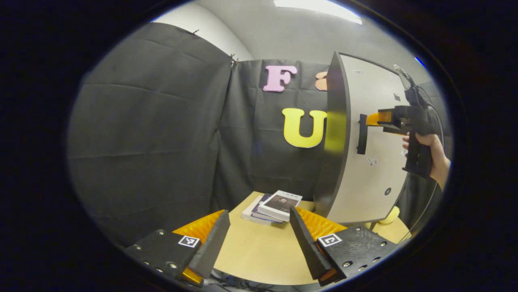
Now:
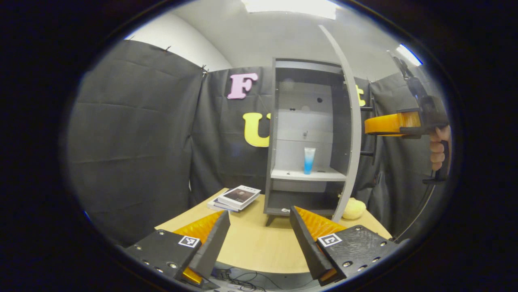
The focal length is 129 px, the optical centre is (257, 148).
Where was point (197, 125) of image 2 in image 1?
[227, 118]
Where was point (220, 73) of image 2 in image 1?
[253, 63]
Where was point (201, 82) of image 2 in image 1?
[230, 72]
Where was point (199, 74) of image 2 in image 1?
[227, 62]
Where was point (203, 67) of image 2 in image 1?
[231, 56]
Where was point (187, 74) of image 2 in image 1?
[215, 61]
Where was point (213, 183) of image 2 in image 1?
[241, 186]
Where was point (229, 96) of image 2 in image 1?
[265, 88]
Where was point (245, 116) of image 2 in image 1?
[284, 111]
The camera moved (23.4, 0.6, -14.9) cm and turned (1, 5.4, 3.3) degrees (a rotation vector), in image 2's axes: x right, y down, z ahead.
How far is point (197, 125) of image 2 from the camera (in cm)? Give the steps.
In image 1: (227, 118)
Lens distortion: too large to triangulate
Depth ≈ 125.0 cm
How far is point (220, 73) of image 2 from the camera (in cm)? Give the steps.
In image 1: (253, 63)
Lens distortion: too large to triangulate
Depth ≈ 126.6 cm
